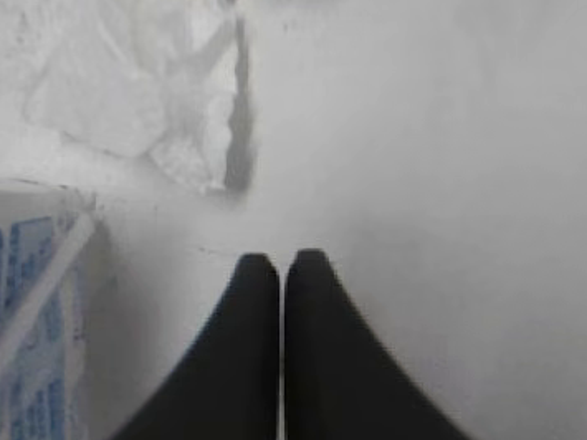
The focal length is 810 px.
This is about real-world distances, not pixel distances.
(1) Distance of the spot at (582, 17) relative to the spot at (141, 71)? A rough figure will do.
Solution: As the crow flies, the spot at (141, 71) to the spot at (582, 17) is 10 centimeters.
(2) What's the depth to the spot at (379, 153)? A rough figure will do.
Solution: The camera depth at the spot at (379, 153) is 18 centimeters.
(3) What's the z-distance of the spot at (288, 257) from the camera? A rough figure will do.
Solution: The distance from the camera to the spot at (288, 257) is 19 centimeters.
